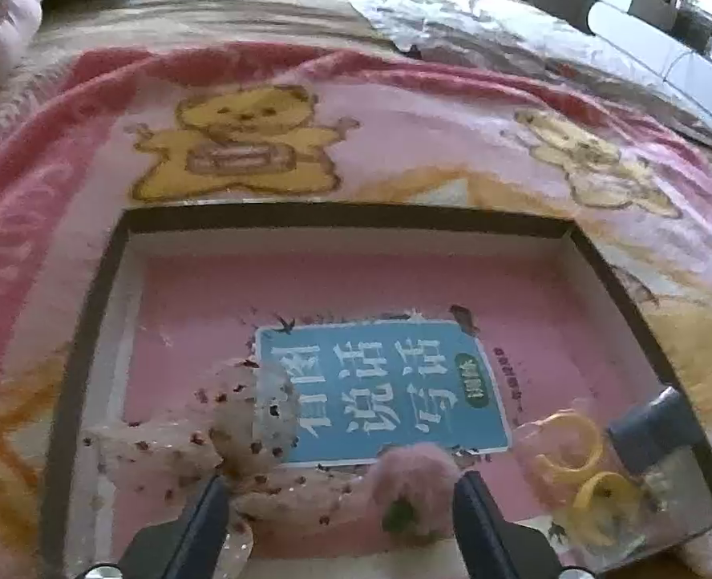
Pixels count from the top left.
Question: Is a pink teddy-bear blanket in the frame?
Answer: yes

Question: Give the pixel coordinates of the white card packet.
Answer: I can't tell, because I don't see any white card packet.

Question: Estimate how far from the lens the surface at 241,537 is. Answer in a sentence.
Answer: The depth of the surface at 241,537 is 0.152 m.

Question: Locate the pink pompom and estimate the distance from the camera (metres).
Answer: 413,487, 0.172 m

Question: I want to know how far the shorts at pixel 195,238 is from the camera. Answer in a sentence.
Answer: I can't spot any shorts.

